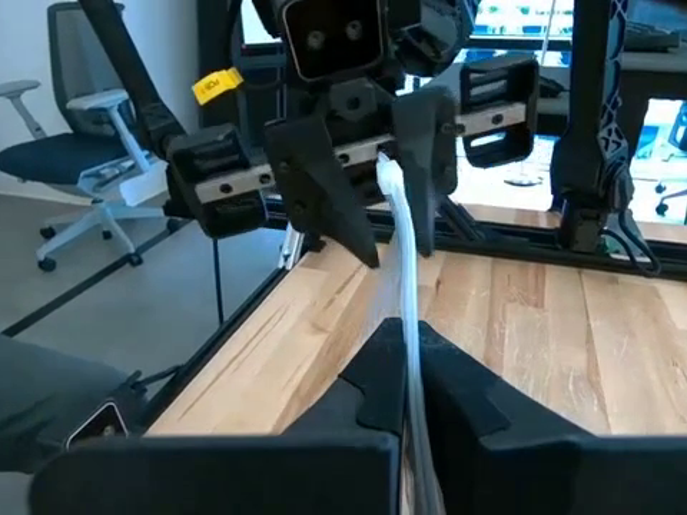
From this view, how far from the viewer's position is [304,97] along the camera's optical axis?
226mm

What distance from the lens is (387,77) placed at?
0.23 meters

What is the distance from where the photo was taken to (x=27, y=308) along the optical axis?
1977 millimetres

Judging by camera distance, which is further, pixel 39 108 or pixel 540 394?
pixel 39 108

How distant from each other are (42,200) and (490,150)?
349.3 cm

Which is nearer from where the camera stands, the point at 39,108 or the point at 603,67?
the point at 603,67

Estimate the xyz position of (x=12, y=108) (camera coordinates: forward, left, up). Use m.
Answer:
(2.799, 1.942, 0.878)

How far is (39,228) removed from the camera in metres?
2.69

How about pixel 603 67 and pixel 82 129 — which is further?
pixel 82 129

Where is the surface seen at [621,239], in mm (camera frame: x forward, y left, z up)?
(569, -353, 23)

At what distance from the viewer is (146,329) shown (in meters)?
1.80

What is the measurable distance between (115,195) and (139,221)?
0.20m

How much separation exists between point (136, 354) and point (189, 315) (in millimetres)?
259

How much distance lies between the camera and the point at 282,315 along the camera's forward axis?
1.711 feet

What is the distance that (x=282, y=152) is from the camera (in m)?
0.21

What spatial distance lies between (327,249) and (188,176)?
16.98 inches

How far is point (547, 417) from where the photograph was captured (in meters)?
0.06
